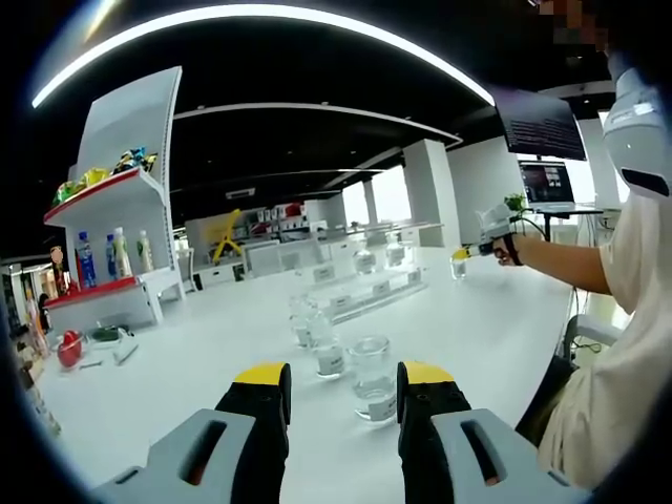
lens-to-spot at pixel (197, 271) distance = 213.6 cm.
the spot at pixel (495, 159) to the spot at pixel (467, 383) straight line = 543.8 cm.
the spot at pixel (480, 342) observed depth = 26.9 cm.
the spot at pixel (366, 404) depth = 17.1 cm.
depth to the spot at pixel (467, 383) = 19.8 cm.
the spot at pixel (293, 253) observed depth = 133.5 cm.
